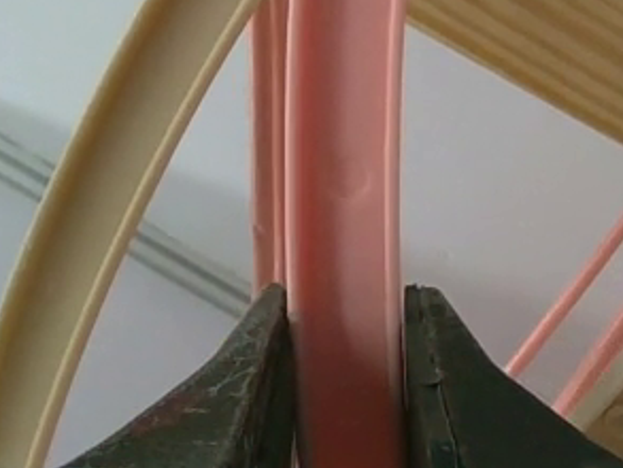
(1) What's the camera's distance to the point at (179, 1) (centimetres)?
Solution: 15
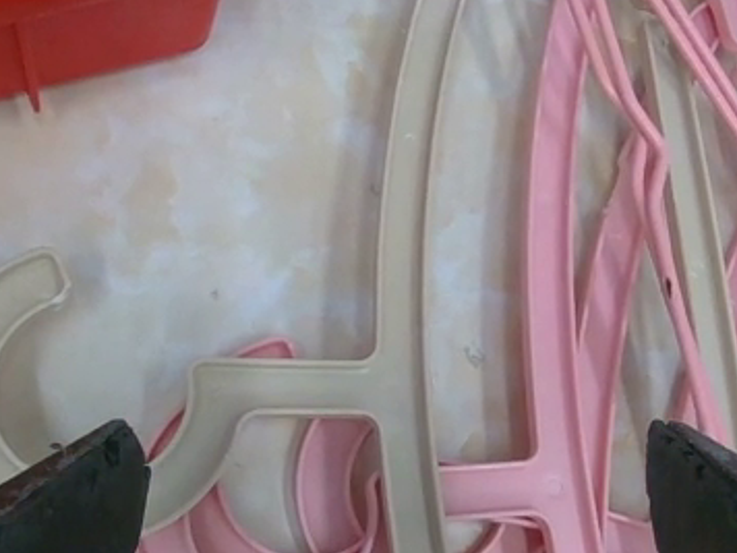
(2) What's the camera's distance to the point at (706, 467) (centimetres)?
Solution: 12
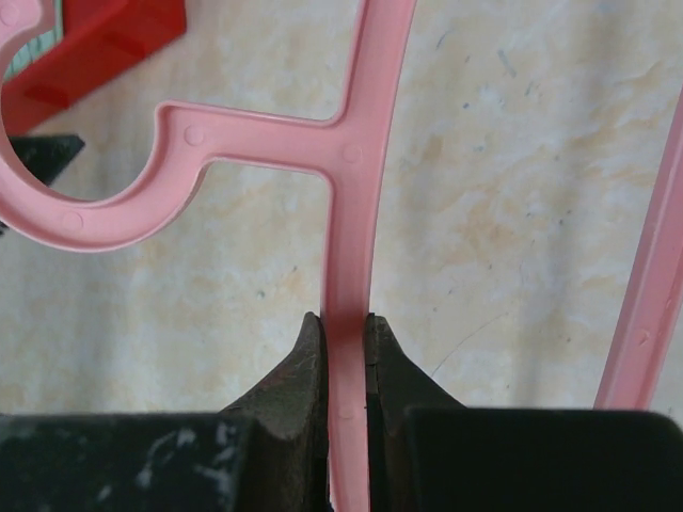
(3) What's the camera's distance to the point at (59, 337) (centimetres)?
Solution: 58
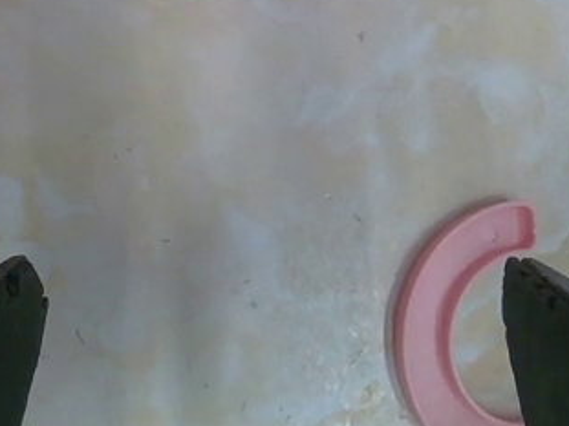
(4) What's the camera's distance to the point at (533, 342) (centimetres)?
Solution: 13
